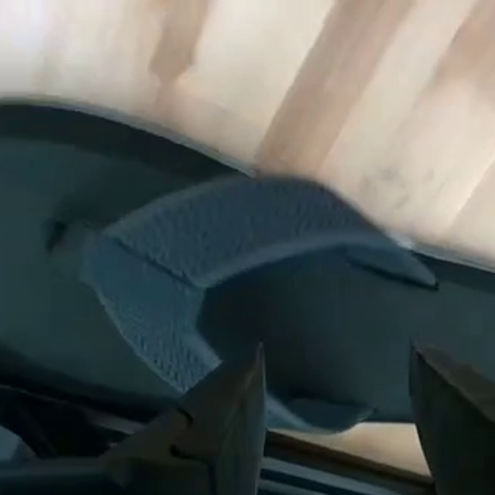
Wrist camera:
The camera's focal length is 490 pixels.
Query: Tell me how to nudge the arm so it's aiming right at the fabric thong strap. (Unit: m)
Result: 0.041 metres to the left, then 0.016 metres up
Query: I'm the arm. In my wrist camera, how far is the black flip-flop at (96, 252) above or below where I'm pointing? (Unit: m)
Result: 0.013 metres up
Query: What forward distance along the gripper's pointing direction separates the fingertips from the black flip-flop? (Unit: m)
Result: 0.039 metres
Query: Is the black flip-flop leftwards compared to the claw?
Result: Yes
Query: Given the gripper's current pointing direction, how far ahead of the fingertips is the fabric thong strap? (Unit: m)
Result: 0.042 metres
